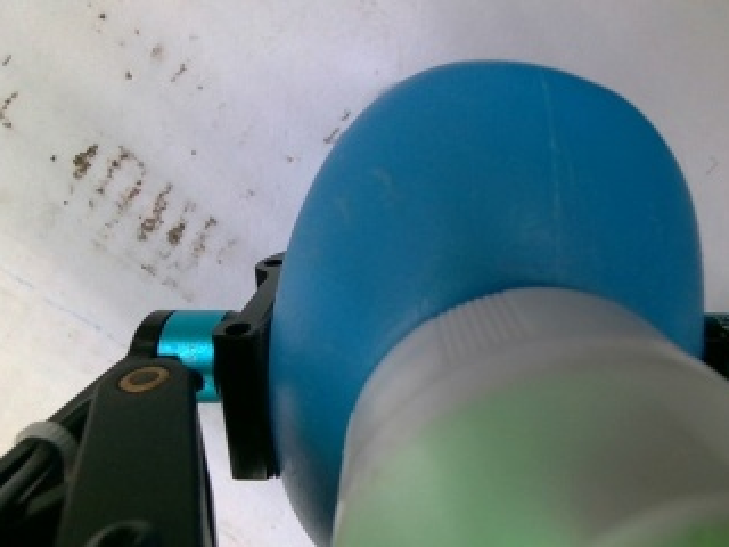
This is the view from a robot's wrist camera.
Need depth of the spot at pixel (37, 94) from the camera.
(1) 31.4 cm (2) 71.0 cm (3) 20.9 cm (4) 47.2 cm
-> 3
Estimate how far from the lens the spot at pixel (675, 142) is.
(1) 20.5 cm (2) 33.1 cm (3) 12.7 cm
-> 1
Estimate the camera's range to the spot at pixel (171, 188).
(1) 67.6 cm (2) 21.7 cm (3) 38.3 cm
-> 2
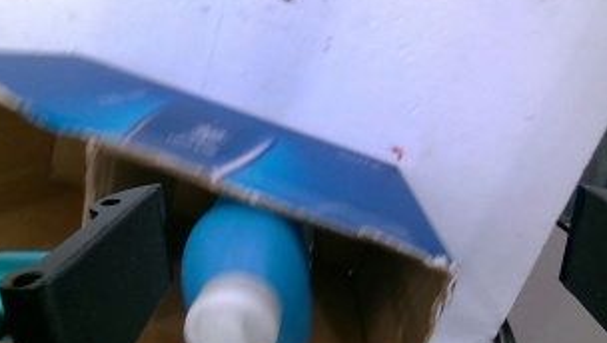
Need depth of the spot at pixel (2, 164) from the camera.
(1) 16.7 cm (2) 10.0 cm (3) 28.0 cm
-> 3
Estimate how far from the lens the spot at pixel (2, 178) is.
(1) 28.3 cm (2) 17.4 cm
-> 1
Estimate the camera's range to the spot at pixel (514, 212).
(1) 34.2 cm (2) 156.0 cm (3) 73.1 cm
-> 1
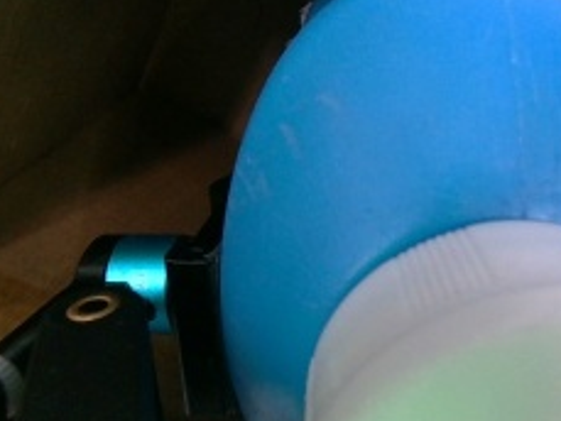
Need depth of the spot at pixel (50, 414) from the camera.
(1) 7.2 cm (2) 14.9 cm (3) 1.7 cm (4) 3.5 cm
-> 1
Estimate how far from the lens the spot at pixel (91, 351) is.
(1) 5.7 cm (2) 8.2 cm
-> 2
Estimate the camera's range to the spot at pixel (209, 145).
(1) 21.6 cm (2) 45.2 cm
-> 1
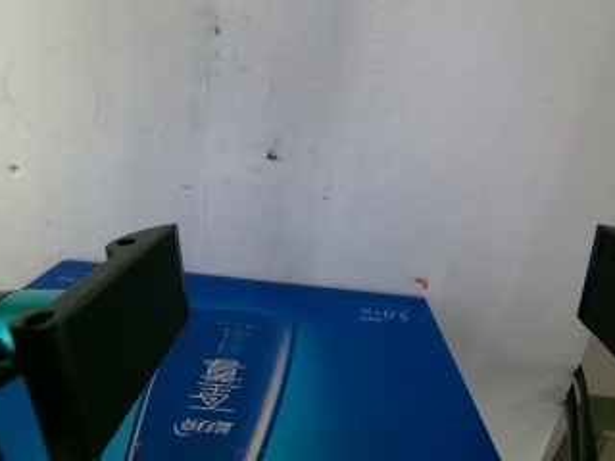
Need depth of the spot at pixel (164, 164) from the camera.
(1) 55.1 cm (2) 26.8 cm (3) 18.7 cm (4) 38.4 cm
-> 2
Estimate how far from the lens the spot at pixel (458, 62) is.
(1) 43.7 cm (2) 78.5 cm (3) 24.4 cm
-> 3
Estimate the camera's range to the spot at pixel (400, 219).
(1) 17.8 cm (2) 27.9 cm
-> 2
